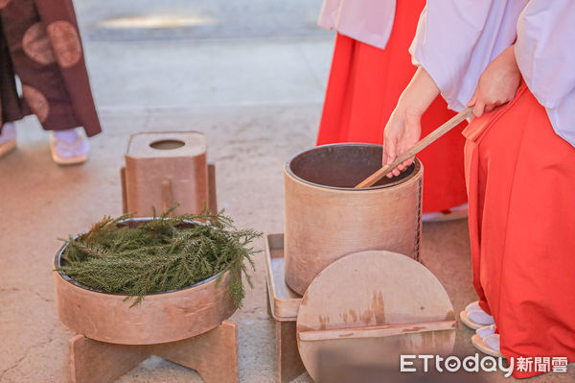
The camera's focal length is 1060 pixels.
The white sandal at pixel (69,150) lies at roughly 11.0 feet from the camera.
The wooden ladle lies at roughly 6.7 feet from the camera.
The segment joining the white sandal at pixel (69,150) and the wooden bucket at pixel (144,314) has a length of 4.9 feet.
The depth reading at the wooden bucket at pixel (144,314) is 6.5 feet.
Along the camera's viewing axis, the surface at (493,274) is 7.0 feet out.
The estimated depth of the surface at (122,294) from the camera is 6.5 feet.
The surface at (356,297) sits 6.6 feet from the camera.
